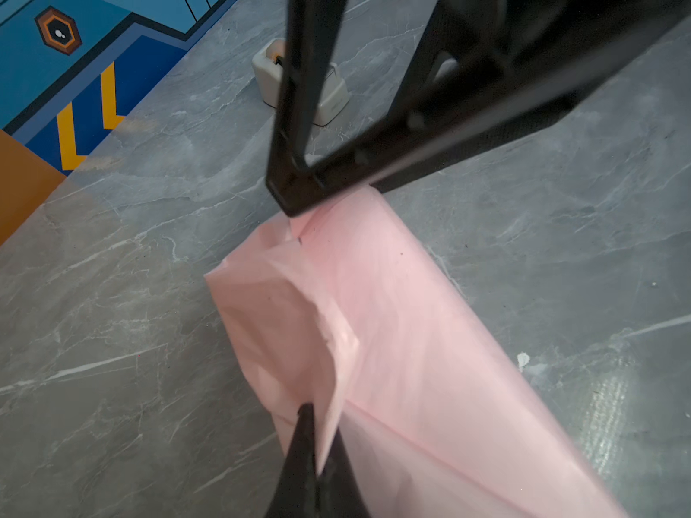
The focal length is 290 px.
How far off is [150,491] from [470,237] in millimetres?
318

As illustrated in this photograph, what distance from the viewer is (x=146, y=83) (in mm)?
441

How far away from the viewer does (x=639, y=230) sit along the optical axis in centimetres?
24.3

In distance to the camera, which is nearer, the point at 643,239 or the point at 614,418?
the point at 614,418

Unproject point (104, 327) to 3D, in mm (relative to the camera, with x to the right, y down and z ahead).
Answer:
(-246, 65, 274)

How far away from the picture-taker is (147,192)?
0.344m

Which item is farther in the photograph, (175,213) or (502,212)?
(175,213)

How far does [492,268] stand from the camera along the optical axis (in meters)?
0.247

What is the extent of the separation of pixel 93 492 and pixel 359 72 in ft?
1.571

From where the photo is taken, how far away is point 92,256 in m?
0.315

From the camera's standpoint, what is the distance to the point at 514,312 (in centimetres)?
23.1

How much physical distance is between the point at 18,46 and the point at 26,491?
1.486 ft

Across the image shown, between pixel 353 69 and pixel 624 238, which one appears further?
pixel 353 69

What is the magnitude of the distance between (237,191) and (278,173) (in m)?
0.261

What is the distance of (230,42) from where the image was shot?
45.5cm

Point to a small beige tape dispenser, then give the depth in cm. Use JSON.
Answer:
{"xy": [269, 76], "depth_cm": 33.1}

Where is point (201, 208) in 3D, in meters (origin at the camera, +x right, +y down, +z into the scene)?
(-0.167, -0.054, 0.319)

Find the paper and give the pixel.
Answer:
(406, 336)

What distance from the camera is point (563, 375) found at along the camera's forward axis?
21.1 centimetres
